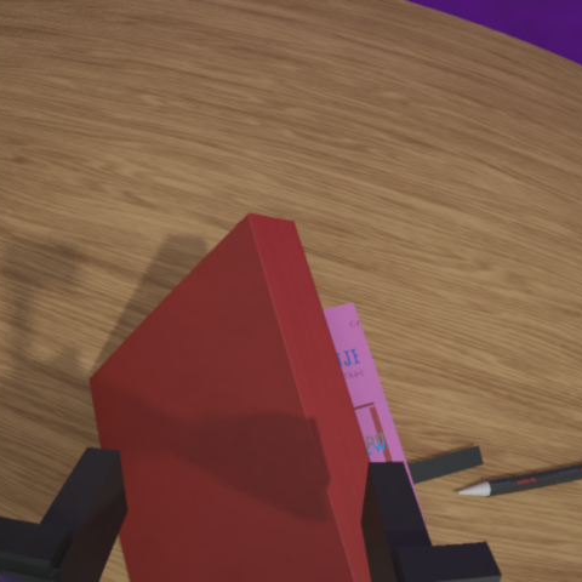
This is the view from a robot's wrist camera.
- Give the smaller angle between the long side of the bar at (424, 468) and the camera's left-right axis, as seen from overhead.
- Around 12°.
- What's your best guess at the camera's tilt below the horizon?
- Around 65°.
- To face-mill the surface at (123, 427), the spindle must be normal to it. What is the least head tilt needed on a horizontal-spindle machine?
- Around 34°.
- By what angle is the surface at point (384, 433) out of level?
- Around 0°.
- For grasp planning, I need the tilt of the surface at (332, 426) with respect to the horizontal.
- Around 34°.
